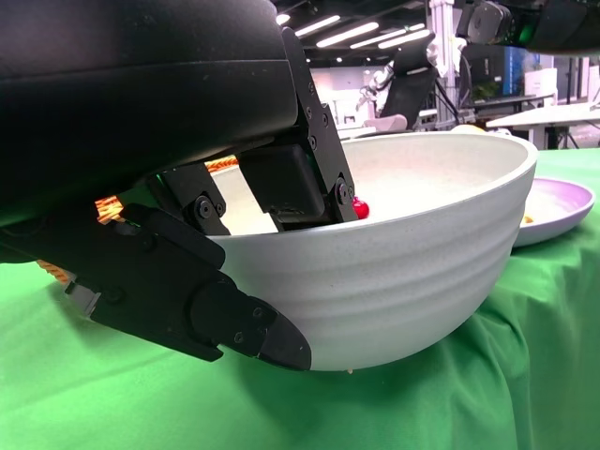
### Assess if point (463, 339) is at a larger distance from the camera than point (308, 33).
no

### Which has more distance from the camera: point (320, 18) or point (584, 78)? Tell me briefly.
Looks like point (320, 18).

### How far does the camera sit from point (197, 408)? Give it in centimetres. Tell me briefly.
Approximately 18 centimetres.

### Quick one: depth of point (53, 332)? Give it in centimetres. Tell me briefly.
Roughly 28 centimetres from the viewpoint.

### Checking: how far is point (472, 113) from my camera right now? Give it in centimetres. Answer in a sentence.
I'd estimate 294 centimetres.

